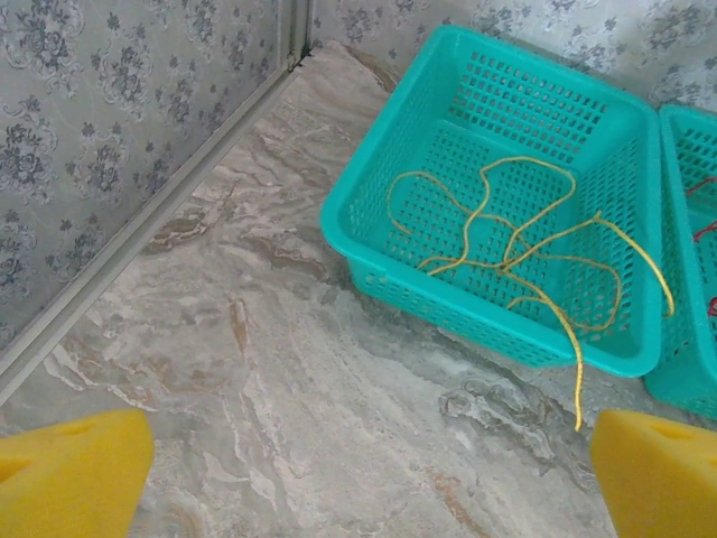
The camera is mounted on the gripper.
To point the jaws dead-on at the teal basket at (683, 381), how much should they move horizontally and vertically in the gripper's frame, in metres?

Right: 0.254 m, down: 0.160 m.

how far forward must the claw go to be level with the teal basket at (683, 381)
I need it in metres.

Around 0.211 m.

